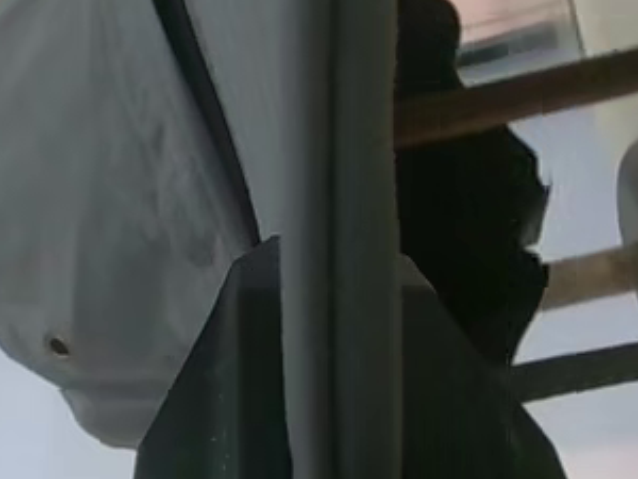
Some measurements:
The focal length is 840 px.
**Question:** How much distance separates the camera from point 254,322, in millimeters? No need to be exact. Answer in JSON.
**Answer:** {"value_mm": 73}

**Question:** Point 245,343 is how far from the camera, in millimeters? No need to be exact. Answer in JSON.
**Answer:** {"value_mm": 71}

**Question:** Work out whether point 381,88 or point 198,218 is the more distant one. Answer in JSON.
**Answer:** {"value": "point 198,218"}

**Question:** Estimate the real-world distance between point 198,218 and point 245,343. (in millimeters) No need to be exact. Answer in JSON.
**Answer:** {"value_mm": 63}

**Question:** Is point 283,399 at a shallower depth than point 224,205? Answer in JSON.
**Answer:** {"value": true}

